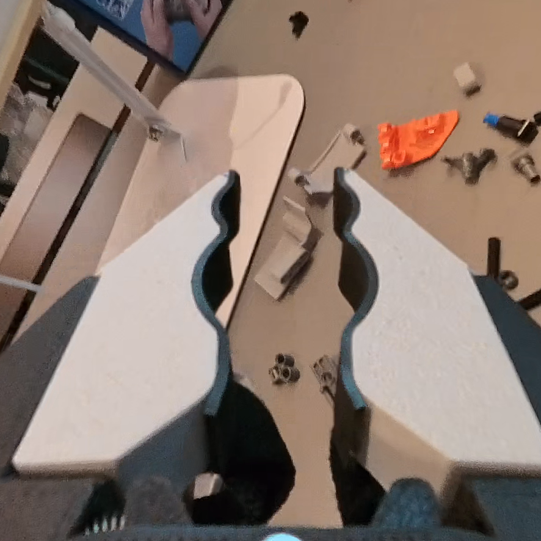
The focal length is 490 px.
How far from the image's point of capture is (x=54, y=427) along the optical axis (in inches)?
2.76

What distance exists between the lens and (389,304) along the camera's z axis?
3.42 inches

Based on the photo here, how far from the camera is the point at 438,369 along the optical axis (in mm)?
76

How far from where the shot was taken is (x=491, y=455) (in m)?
0.065

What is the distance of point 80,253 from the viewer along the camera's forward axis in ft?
1.478

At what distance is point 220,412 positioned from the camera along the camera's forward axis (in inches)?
2.97

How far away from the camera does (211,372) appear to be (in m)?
0.076

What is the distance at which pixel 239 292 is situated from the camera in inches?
12.10
